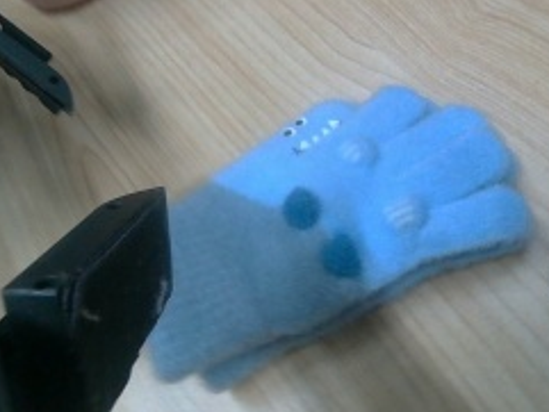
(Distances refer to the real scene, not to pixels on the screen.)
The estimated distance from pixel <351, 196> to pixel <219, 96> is 9 centimetres.
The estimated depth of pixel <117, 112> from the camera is 24 centimetres.
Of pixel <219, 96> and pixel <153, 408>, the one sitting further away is pixel <219, 96>.
